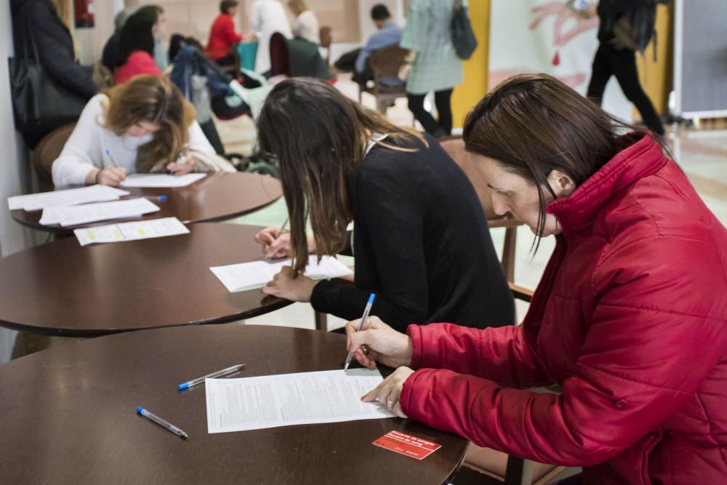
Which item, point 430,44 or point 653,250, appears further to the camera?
point 430,44

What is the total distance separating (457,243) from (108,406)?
2.79ft

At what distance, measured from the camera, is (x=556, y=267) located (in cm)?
131

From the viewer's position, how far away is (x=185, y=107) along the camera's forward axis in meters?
3.43

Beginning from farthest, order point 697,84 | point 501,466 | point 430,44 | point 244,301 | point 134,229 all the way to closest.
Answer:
1. point 697,84
2. point 430,44
3. point 134,229
4. point 244,301
5. point 501,466

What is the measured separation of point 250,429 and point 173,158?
242 centimetres

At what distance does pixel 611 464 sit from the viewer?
1.18 meters

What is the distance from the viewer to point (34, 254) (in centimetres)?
231

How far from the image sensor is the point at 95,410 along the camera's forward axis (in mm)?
1290

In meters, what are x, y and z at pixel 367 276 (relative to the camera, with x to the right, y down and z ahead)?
(0.01, 0.08, 1.85)

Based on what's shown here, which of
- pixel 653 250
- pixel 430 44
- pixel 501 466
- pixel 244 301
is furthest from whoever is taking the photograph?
pixel 430 44

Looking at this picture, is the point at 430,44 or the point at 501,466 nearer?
the point at 501,466

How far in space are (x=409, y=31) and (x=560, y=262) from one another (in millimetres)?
5984

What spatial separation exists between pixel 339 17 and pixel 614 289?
37.5 ft

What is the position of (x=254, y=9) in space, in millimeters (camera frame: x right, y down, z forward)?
(-1056, -2252, 7652)

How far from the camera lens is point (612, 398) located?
1.03m

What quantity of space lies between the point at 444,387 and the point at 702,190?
513cm

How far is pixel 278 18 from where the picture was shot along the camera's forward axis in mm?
7582

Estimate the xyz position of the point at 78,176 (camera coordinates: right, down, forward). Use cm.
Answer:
(-118, -28, 330)

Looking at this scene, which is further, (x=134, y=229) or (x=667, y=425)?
(x=134, y=229)

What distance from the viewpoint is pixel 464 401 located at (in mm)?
1193

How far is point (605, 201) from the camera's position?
114cm

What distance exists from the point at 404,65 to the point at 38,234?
4.19 metres
